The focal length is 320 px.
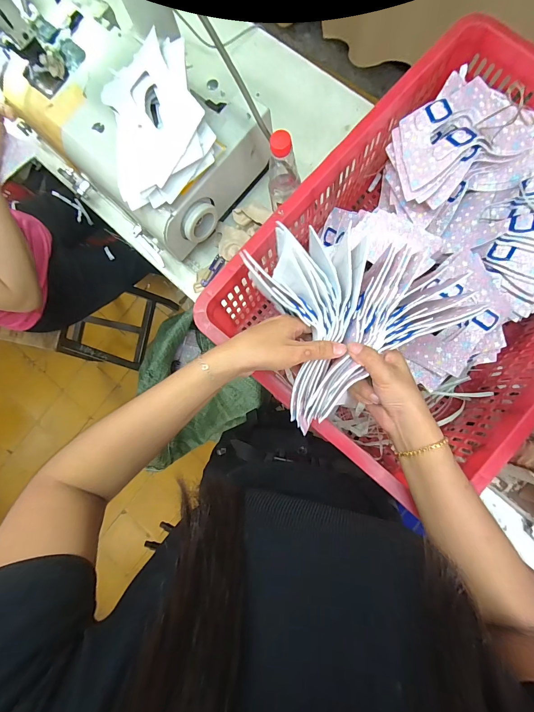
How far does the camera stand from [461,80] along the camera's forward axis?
1.558ft

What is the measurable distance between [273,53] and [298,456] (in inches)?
32.42

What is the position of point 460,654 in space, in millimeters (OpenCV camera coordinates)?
(107, 164, 174)

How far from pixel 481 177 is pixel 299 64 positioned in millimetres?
450

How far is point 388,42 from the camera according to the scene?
1291mm

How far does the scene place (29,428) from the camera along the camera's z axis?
61.29 inches

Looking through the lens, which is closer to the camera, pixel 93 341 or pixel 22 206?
pixel 22 206

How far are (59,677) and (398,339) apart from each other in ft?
1.183

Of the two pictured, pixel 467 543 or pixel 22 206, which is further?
pixel 22 206

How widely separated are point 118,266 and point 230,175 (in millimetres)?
454

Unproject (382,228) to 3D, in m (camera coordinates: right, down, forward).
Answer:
(0.181, -0.199, 0.495)

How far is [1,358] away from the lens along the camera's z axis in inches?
60.23

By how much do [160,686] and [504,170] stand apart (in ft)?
2.355

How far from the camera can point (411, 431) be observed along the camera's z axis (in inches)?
13.23

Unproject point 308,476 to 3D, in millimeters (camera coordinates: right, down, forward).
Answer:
(54, 156, 411)

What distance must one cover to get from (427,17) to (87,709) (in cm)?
198.1

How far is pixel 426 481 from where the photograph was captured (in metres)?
0.332

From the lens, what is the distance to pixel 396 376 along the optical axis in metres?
0.334

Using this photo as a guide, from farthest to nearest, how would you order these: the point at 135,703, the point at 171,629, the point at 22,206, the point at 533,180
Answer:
the point at 22,206
the point at 533,180
the point at 171,629
the point at 135,703

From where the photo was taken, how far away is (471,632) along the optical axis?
0.598 ft

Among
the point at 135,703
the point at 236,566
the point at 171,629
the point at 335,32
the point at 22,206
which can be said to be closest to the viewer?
the point at 135,703

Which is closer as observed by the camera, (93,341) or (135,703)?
(135,703)

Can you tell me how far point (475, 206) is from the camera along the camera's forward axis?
0.526 meters
